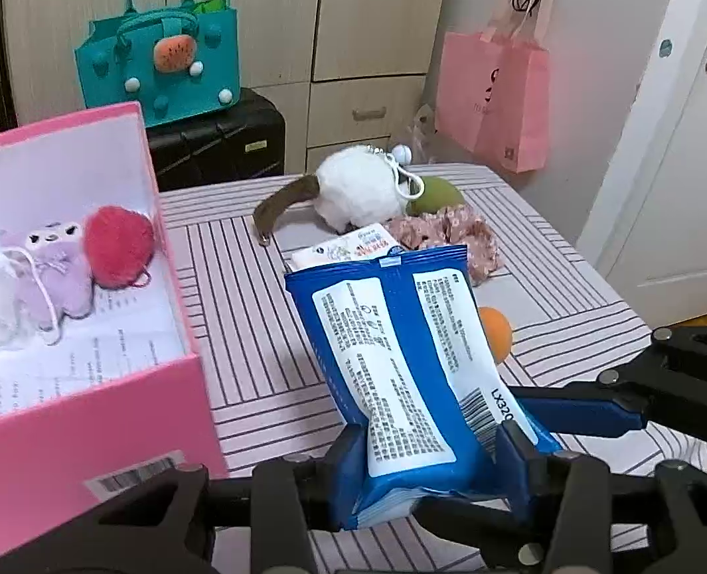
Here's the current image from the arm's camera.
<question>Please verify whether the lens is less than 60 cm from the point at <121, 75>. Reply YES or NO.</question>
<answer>NO</answer>
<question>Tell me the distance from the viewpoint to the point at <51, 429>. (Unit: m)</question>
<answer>0.154 m.</answer>
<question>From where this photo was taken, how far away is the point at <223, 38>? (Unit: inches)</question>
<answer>Roughly 31.6 in.</answer>
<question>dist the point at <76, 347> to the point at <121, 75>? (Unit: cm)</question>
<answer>About 64.8 cm.</answer>
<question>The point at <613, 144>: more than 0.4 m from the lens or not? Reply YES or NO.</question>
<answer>YES</answer>
